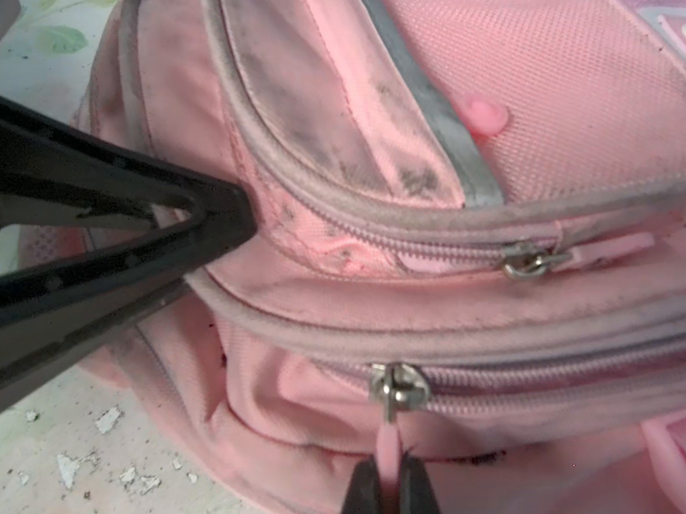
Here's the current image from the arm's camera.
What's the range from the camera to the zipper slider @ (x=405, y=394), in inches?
It's 3.9 in away.

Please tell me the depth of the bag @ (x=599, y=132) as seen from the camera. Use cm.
It's about 13.2 cm away.

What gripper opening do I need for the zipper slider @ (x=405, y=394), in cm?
It measures about 1.3 cm.

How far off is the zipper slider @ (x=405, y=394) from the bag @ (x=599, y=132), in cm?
~9.3 cm

